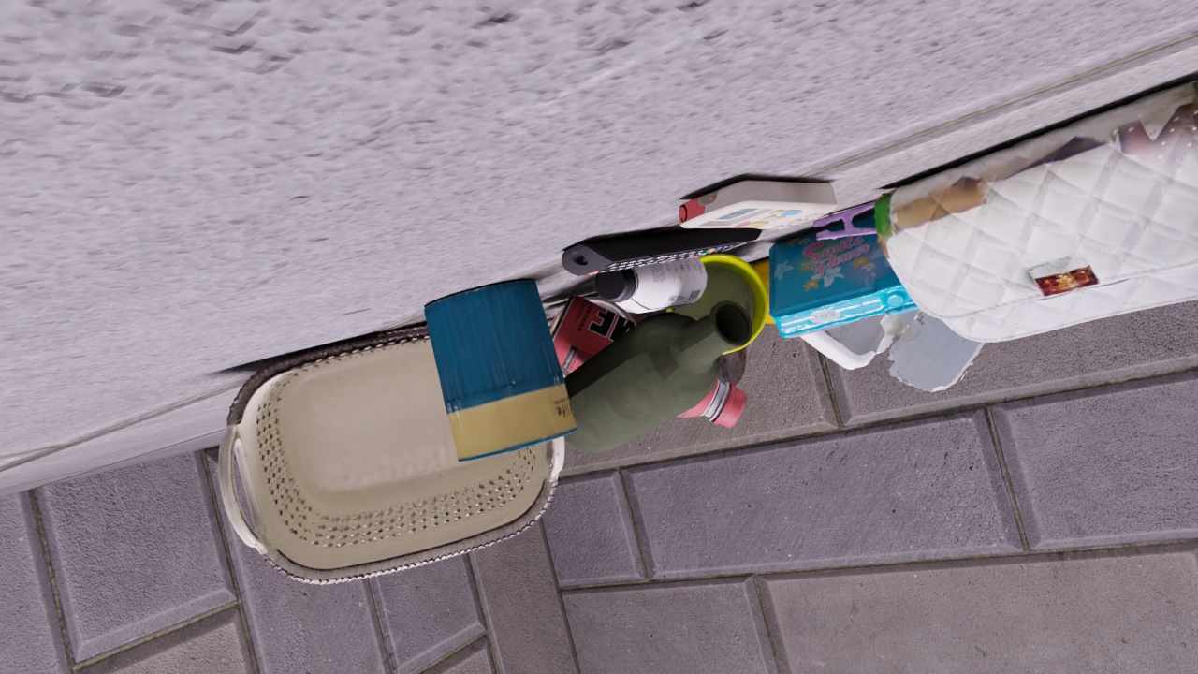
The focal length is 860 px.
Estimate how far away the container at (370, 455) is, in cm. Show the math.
Opposite edges: (219, 455), (563, 455)
True span parallel to the image plane ≈ 28.2 cm
Apparent span = 563 - 219 = 344 px
Distance = focal length * true span / apparent span = 860 * 28.2 / 344 = 70.5 cm
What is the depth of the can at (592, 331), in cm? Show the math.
Opposite edges: (561, 368), (630, 315)
True span parallel to the image plane ≈ 8.2 cm
Apparent span = sqrt((630 - 561)^2 + (368 - 315)^2) = 87 px
Distance = focal length * true span / apparent span = 860 * 8.2 / 87 = 81.1 cm
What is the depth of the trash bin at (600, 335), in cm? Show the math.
Opposite edges: (554, 346), (743, 354)
True span parallel to the image plane ≈ 20.6 cm
Apparent span = sqrt((743 - 554)^2 + (354 - 346)^2) = 189 px
Distance = focal length * true span / apparent span = 860 * 20.6 / 189 = 93.7 cm
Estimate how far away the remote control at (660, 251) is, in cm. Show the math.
Opposite edges: (561, 260), (760, 230)
True span parallel to the image plane ≈ 12.1 cm
Apparent span = sqrt((760 - 561)^2 + (260 - 230)^2) = 201 px
Distance = focal length * true span / apparent span = 860 * 12.1 / 201 = 51.8 cm
